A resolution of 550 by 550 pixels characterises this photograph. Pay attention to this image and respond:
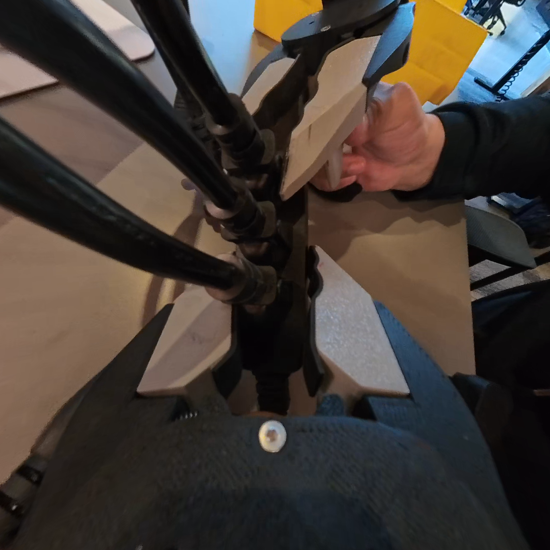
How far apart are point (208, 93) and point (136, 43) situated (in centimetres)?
28.5

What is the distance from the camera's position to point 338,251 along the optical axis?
0.21 metres

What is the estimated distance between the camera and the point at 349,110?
0.10 metres

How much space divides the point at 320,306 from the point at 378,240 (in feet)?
0.54

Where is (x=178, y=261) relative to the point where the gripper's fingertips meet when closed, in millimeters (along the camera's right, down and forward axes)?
(-20, 12, -104)

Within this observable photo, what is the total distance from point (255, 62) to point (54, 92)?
223mm

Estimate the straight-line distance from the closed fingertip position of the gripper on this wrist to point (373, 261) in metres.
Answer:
0.11

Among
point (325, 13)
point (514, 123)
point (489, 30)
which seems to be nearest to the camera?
point (325, 13)

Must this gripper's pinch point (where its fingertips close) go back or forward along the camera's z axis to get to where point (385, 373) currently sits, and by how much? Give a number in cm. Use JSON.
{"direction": "back", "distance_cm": 8.6}

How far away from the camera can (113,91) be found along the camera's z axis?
0.119 feet

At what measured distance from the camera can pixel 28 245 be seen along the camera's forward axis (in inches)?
5.59

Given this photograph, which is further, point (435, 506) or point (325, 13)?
point (325, 13)

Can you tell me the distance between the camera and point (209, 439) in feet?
0.16

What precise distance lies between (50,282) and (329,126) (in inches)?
6.95

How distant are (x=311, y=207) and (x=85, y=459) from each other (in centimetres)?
21.4

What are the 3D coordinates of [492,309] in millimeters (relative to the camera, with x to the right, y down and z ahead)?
(298, 48, 316)

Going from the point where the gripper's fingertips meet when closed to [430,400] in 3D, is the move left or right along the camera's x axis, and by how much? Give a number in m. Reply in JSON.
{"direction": "right", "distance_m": 0.041}

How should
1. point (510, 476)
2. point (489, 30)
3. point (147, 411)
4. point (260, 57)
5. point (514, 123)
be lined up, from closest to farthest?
point (147, 411)
point (514, 123)
point (510, 476)
point (260, 57)
point (489, 30)

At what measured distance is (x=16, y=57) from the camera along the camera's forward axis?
0.628ft

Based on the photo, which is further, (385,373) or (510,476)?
(510,476)

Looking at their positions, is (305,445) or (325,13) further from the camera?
(325,13)

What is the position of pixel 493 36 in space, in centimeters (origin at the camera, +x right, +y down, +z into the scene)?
(334.6, -365.3, 353.0)

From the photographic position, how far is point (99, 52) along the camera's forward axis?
34 mm

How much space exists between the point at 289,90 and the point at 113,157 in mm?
146

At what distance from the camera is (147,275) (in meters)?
0.15

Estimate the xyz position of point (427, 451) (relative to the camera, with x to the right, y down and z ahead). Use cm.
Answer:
(3.3, 3.8, 5.0)

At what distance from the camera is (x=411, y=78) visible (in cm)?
30.4
